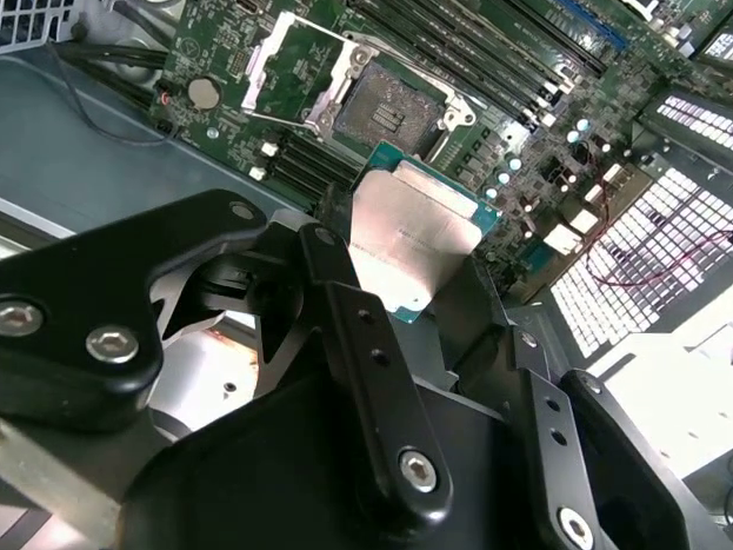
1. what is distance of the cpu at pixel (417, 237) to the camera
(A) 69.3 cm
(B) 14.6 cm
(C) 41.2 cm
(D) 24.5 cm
(B)
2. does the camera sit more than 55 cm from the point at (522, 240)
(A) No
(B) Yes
(A)
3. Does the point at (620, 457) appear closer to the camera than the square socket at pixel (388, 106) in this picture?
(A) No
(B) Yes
(B)
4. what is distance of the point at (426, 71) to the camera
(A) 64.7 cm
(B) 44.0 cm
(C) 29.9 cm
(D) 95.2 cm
(C)
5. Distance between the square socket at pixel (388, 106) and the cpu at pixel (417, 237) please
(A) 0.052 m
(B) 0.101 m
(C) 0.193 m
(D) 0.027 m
(C)
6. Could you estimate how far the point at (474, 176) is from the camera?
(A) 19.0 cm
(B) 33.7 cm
(B)
